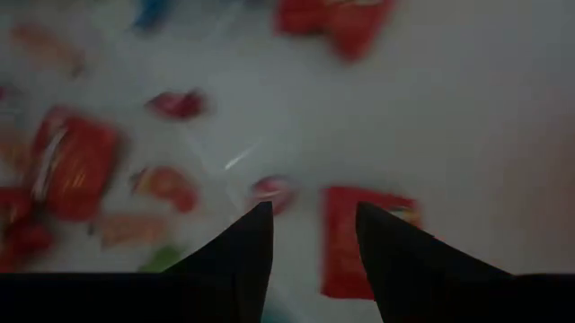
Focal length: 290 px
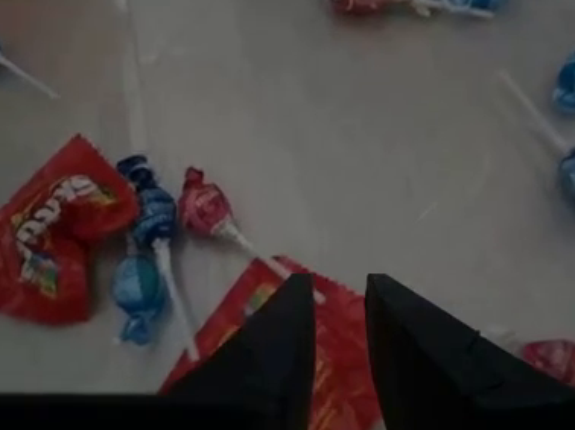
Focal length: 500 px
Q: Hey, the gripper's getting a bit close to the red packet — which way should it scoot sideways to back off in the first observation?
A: right
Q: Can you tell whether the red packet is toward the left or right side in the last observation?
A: left
